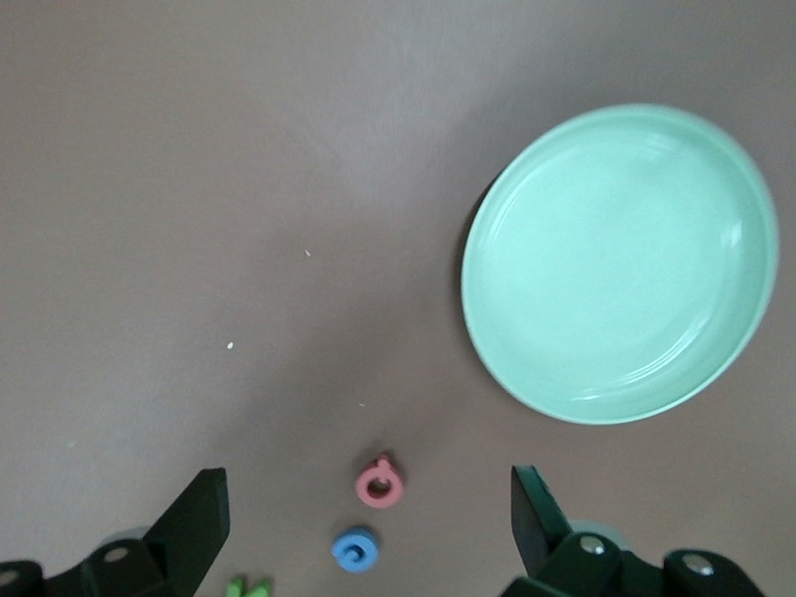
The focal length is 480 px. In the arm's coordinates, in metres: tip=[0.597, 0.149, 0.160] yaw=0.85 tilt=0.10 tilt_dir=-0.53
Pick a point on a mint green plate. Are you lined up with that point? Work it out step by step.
Mint green plate: at (620, 268)
Spot straight below the gripper: (377, 338)
Error right in the image ≈ 0.162 m
Error up in the image ≈ 0.045 m
Image right, in the arm's axes = (cos(yaw), sin(yaw)) = (cos(0.85), sin(0.85)) = (0.660, 0.751)
Image up, in the arm's axes = (-sin(yaw), cos(yaw)) = (-0.751, 0.660)
Move = error right × image right + error up × image up = 0.162 × (0.660, 0.751) + 0.045 × (-0.751, 0.660) = (0.073, 0.151) m
Target = tip + move = (0.597, 0.149) + (0.073, 0.151) = (0.670, 0.300) m
Distance to move = √(0.073² + 0.151²) = 0.168 m
Lined up (within 0.02 m)? 0.168 ≥ 0.02, so no
